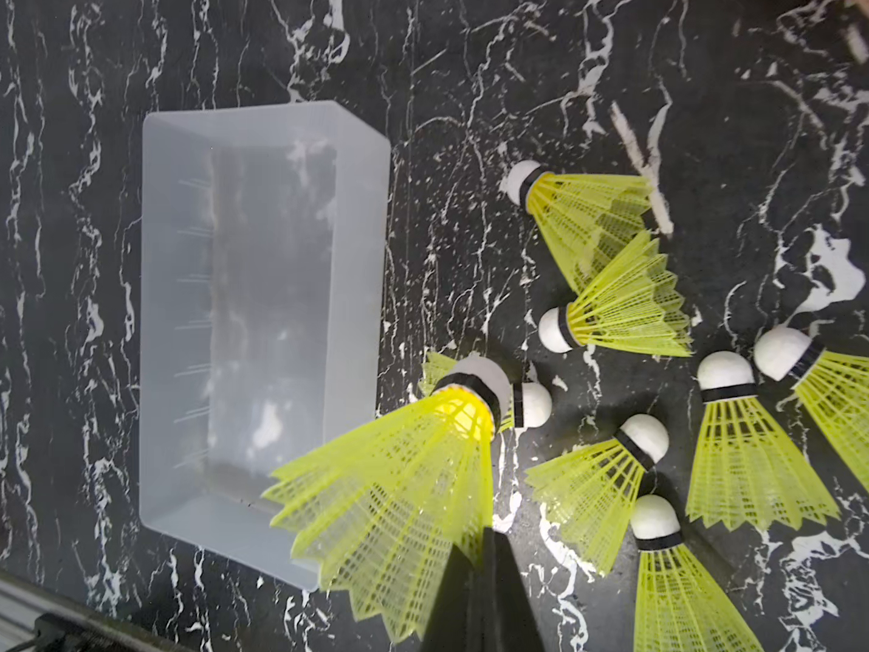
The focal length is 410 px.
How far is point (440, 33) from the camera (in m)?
0.278
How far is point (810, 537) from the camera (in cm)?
22.6
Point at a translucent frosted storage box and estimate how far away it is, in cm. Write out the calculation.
Location: (264, 185)
Opposite edges: (141, 343), (378, 346)
Apparent size = √((378 − 141)² + (346 − 343)²) = 237 px
Actual size ≈ 18.3 cm
Distance = focal length × actual size ÷ apparent size = 410 × 18.3 ÷ 237 = 31.7 cm
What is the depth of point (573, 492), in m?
0.243
